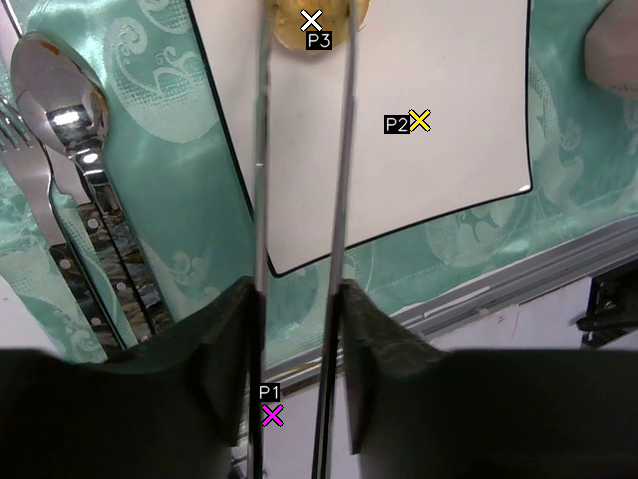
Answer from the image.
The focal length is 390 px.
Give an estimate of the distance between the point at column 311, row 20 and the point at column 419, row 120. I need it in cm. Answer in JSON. {"result_cm": 10.9}
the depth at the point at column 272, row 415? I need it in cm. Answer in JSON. {"result_cm": 35.3}
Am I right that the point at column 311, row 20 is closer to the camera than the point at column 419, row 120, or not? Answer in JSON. {"result": true}
